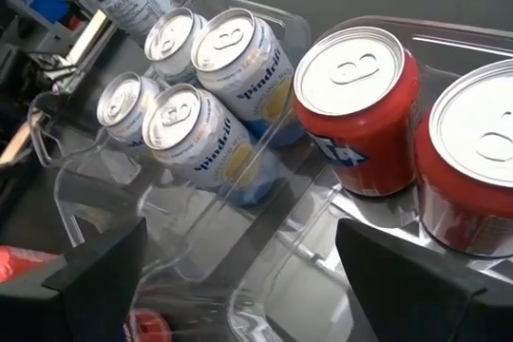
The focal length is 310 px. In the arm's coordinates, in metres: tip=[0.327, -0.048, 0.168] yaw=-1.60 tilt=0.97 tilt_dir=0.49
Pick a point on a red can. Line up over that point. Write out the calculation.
Red can: pixel (465, 132)
Spot straight below the gripper: (358, 274)
Error right in the picture ~ 0.075 m
Error up in the picture ~ 0.037 m
Picture right, in the arm's axes = (cos(yaw), sin(yaw)) = (cos(-1.60), sin(-1.60)) = (-0.029, -1.000)
Picture up, in the arm's axes = (-sin(yaw), cos(yaw)) = (1.000, -0.029)
Move = error right * picture right + error up * picture up = 0.075 * (-0.029, -1.000) + 0.037 * (1.000, -0.029) = (0.035, -0.076) m
Goal = tip + move = (0.327, -0.048) + (0.035, -0.076) = (0.362, -0.124) m
Length of the move = sqrt(0.035**2 + (-0.076)**2) = 0.084 m
Lined up already (within 0.02 m)? 0.084 >= 0.02, so no
